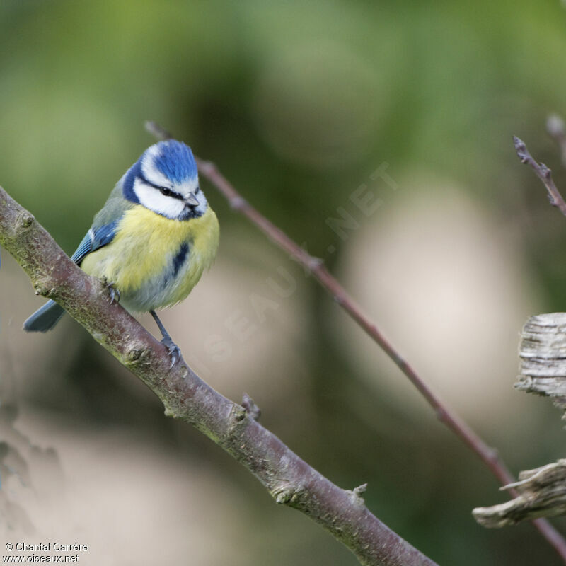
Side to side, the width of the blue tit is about 0.05 m.
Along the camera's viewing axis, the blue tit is 0.46 m out.
